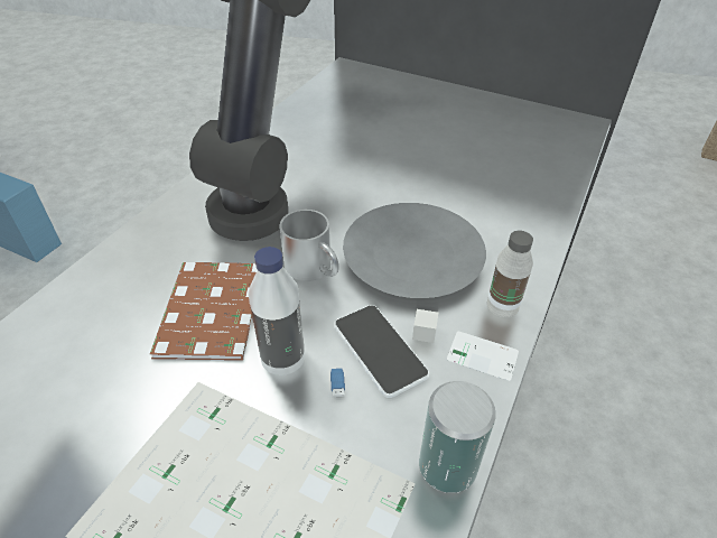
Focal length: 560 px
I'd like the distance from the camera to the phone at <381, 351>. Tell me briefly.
About 0.732 m.
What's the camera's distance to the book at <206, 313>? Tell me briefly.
Around 0.776 m.
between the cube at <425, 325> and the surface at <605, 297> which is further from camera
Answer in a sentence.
The surface at <605, 297> is deeper.
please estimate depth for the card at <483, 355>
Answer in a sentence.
I'd say 0.736 m.
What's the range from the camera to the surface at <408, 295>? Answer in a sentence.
It's about 0.791 m away.
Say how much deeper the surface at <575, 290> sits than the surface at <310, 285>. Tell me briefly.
Roughly 1.165 m.
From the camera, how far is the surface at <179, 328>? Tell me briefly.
Roughly 0.756 m from the viewpoint.
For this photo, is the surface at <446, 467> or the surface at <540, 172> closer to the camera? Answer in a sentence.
The surface at <446, 467> is nearer the lens.
